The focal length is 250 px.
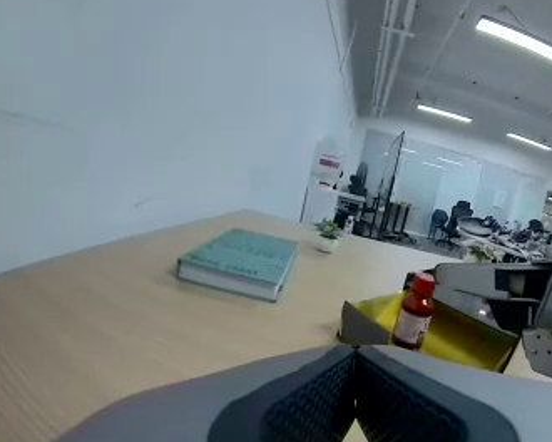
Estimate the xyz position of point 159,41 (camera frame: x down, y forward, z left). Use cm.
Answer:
(-40.7, 52.6, 29.5)

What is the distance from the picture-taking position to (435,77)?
4216 mm

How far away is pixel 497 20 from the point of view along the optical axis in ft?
4.63

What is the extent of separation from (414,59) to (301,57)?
13.775 feet

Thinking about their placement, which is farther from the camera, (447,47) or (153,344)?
(447,47)

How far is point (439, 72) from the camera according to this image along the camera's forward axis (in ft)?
13.07

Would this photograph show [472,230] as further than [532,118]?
No

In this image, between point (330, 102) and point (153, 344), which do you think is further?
point (330, 102)

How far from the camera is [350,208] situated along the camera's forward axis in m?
3.68

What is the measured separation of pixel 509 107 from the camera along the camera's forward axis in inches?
137.80

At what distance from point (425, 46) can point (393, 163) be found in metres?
2.66

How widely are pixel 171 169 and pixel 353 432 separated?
2.364 feet

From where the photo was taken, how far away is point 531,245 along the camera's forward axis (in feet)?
4.51

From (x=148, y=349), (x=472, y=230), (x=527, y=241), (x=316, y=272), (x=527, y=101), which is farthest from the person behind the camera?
(x=527, y=101)

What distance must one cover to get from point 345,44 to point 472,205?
4154 millimetres

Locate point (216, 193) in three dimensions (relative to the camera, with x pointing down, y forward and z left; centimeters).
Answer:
(-10.1, 96.8, 22.2)

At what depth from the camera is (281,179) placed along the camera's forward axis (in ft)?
5.51

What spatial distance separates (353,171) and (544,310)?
567.8 centimetres

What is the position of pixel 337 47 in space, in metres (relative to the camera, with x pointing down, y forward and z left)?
(-1.688, 2.113, -0.496)

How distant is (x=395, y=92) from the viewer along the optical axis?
475.7 centimetres

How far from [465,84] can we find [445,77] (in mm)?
467

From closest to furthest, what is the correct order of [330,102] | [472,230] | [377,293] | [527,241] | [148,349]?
[148,349], [377,293], [527,241], [472,230], [330,102]

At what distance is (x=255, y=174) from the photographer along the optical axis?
4.120 ft
